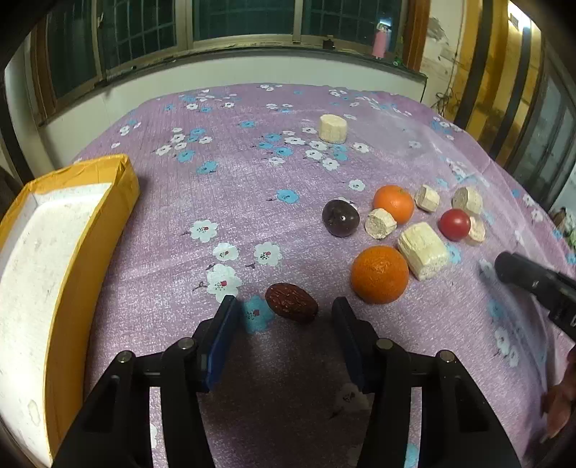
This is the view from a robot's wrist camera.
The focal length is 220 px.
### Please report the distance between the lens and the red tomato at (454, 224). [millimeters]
149 mm

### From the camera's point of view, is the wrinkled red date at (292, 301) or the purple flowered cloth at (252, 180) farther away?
The purple flowered cloth

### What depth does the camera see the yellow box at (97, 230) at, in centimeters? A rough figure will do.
11 cm

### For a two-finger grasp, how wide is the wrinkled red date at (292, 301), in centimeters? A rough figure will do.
2 cm

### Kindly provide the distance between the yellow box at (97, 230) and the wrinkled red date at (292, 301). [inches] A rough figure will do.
5 in

